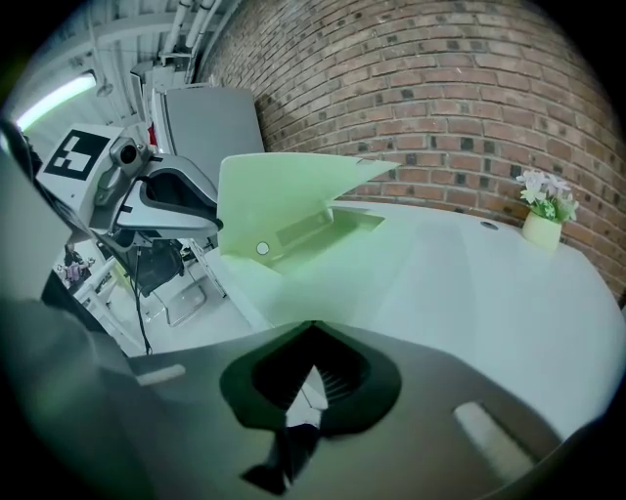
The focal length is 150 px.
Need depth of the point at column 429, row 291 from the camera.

7.1 inches

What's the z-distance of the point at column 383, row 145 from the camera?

17.9 inches

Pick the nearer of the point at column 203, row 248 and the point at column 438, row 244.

the point at column 438, row 244

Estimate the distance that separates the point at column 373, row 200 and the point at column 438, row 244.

15.5 inches

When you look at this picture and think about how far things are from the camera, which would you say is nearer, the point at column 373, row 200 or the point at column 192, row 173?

the point at column 192, row 173

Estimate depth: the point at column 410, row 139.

15.1 inches

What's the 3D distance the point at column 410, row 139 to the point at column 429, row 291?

20.4 inches

